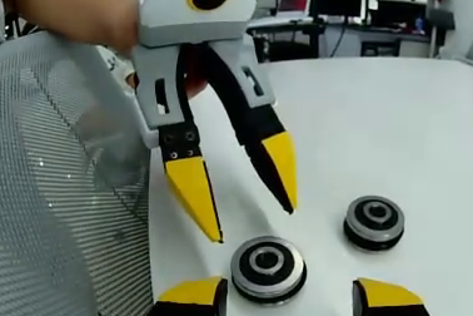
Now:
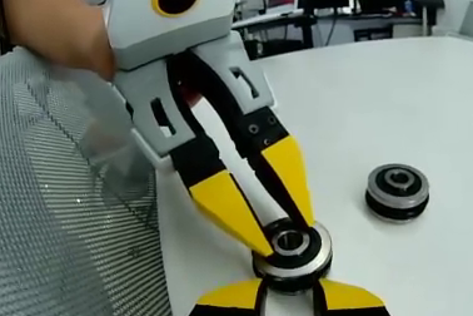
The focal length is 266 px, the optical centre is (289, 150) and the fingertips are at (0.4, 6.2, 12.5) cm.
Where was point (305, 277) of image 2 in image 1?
[276, 297]
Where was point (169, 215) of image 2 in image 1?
[159, 204]
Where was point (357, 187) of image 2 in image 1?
[337, 212]
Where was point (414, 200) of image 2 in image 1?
[389, 234]
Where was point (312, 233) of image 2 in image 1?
[286, 255]
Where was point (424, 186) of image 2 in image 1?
[400, 220]
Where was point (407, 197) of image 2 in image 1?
[382, 231]
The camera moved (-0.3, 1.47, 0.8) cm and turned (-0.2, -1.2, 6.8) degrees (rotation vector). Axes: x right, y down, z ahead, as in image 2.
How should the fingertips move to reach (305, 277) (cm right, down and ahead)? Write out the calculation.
Match in image 1: (276, 297)
Lens distortion: too large to triangulate
Estimated depth ≈ 11.6 cm
Right of the camera ≈ 0.7 cm
Down from the camera ≈ 6.0 cm
Offset = (right, down, depth) - fingertips = (0.7, 6.0, 11.6) - (0.4, 6.2, 12.5) = (0.3, -0.2, -0.9) cm
Would the fingertips close on that exact spot? yes
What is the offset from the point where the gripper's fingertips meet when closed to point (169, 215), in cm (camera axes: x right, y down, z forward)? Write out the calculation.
Match in image 1: (159, 204)
Lens distortion: too large to triangulate
Estimated depth ≈ 18.1 cm
Right of the camera ≈ -9.0 cm
Down from the camera ≈ 4.9 cm
Offset = (right, down, depth) - fingertips = (-9.0, 4.9, 18.1) - (0.4, 6.2, 12.5) = (-9.4, -1.3, 5.6) cm
Would the fingertips close on that exact spot? no
